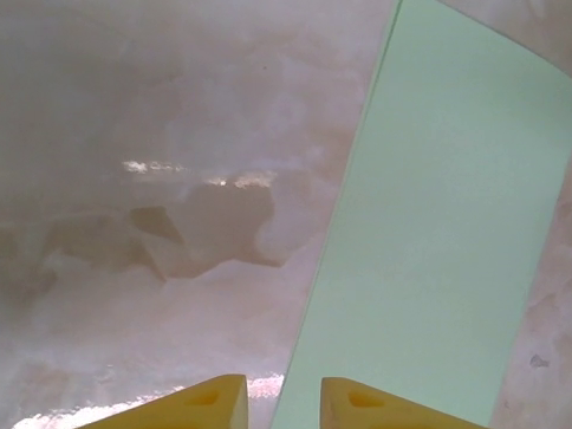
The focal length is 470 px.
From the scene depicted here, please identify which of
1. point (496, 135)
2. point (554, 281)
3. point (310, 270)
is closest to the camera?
point (310, 270)

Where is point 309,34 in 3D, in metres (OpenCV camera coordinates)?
(0.007, -0.051, 0.133)

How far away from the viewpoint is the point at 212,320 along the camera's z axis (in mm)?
133

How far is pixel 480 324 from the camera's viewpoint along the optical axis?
18.2 cm

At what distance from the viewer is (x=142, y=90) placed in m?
0.116

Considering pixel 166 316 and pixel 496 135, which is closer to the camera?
pixel 166 316

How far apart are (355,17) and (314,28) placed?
1.4cm

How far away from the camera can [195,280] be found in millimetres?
129

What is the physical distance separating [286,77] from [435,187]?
0.066 metres

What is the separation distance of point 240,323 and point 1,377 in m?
0.062

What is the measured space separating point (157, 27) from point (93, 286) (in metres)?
0.067

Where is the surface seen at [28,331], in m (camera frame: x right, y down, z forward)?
(-0.063, 0.029, 0.112)

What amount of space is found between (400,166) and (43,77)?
0.106 metres

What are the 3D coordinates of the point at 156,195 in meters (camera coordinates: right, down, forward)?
(-0.034, -0.005, 0.121)

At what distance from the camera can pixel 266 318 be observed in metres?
0.140

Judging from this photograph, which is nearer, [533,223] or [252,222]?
[252,222]

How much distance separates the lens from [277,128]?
0.437 ft

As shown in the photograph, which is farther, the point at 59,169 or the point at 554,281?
the point at 554,281

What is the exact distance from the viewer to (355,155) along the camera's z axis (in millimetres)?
146

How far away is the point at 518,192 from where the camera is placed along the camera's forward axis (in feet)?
0.591

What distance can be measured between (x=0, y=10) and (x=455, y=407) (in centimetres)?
19.5

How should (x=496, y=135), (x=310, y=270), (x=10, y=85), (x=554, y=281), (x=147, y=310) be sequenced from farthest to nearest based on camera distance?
(x=554, y=281) > (x=496, y=135) > (x=310, y=270) > (x=147, y=310) > (x=10, y=85)

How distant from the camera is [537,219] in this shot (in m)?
0.187
